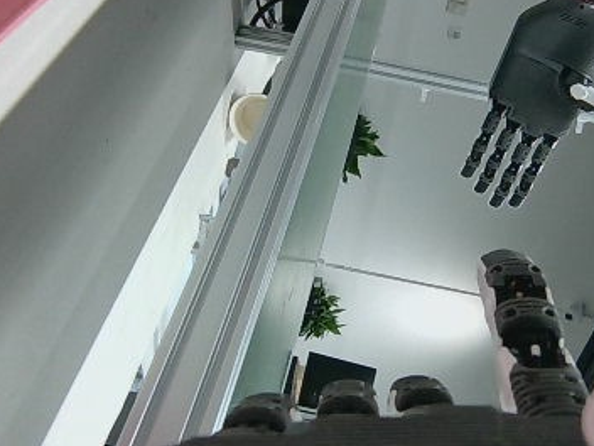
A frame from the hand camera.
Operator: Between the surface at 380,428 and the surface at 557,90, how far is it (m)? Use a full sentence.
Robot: The straight-line distance between the surface at 557,90 and the surface at 380,428 is 0.822 m.
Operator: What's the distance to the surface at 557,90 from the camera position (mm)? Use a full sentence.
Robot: Along the camera's viewing axis, the surface at 557,90 is 853 mm out.
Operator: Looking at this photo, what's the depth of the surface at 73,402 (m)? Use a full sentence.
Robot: The surface at 73,402 appears at a camera distance of 0.768 m.
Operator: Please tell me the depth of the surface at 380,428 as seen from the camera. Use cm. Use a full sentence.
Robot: In this image, the depth of the surface at 380,428 is roughly 10.0 cm.
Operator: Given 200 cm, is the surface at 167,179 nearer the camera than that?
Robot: yes
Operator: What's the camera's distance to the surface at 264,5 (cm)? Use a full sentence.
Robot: Relative to the camera, the surface at 264,5 sits at a depth of 117.2 cm.
